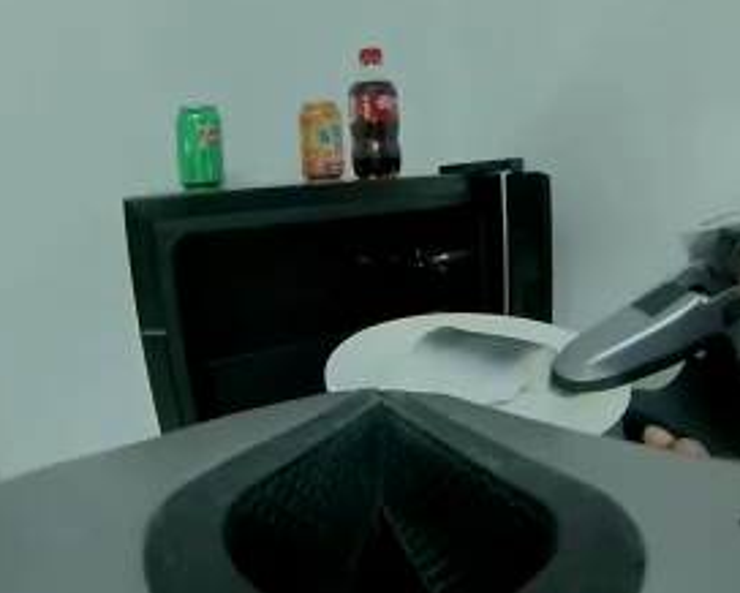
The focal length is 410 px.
### Is pixel <240, 129> nearer to the point the photo was taken from than the spot at <431, 354>?
No

### Find the distance between pixel <99, 300> and the camera. No need to be exact. Spell it out.
Five hundred eighty-one millimetres

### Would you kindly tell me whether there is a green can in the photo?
Yes, there is a green can in the photo.

### Of pixel <306, 74> and pixel <507, 439>, which lies nearer to the camera?
Pixel <507, 439>

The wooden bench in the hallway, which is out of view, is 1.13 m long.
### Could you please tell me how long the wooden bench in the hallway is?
The wooden bench in the hallway is 1.13 m long.

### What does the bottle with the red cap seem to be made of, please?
Clear plastic

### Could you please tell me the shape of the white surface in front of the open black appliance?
It has a rounded, disc-like shape.

